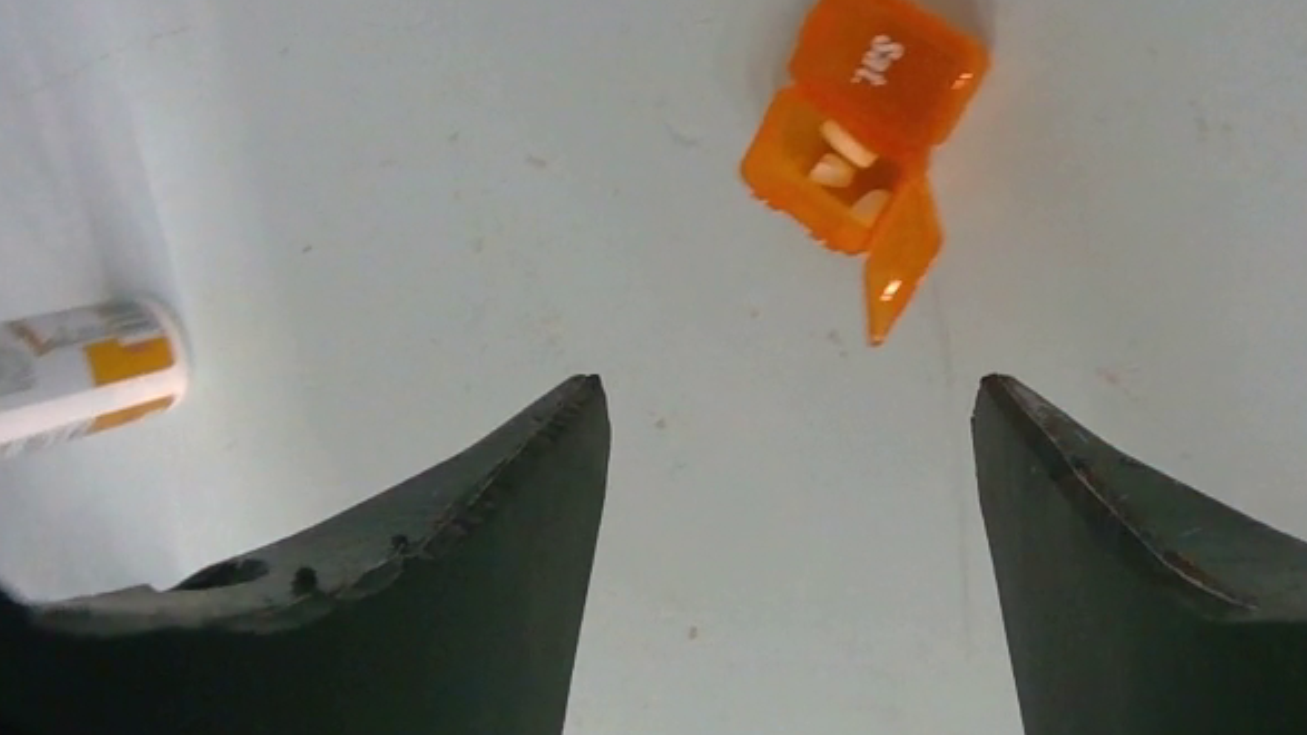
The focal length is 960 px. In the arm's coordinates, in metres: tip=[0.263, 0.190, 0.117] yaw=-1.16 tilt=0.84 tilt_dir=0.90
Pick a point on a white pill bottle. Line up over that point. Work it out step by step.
White pill bottle: at (27, 384)
Going straight down, the gripper lands at: (984, 295)
Error right in the picture: about -0.328 m
Error up in the picture: about -0.048 m
Picture right, in the arm's axes = (cos(yaw), sin(yaw)) = (cos(-1.16), sin(-1.16)) = (0.399, -0.917)
Picture up, in the arm's axes = (-sin(yaw), cos(yaw)) = (0.917, 0.399)
Move = error right * picture right + error up * picture up = -0.328 * (0.399, -0.917) + (-0.048) * (0.917, 0.399) = (-0.175, 0.282) m
Target = tip + move = (0.263, 0.190) + (-0.175, 0.282) = (0.088, 0.472) m
Distance to move = sqrt((-0.175)^2 + 0.282^2) = 0.332 m
Lined up already (within 0.02 m)? 0.332 >= 0.02, so no
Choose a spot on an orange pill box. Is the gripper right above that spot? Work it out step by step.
Orange pill box: at (887, 67)
Going straight down, the gripper lands at: (984, 295)
Error right in the picture: about -0.016 m
Error up in the picture: about 0.055 m
Picture right, in the arm's axes = (cos(yaw), sin(yaw)) = (cos(-1.16), sin(-1.16)) = (0.399, -0.917)
Picture up, in the arm's axes = (-sin(yaw), cos(yaw)) = (0.917, 0.399)
Move = error right * picture right + error up * picture up = -0.016 * (0.399, -0.917) + 0.055 * (0.917, 0.399) = (0.044, 0.037) m
Target = tip + move = (0.263, 0.190) + (0.044, 0.037) = (0.307, 0.227) m
Distance to move = sqrt(0.044^2 + 0.037^2) = 0.057 m
Lined up (within 0.02 m)? 0.057 >= 0.02, so no
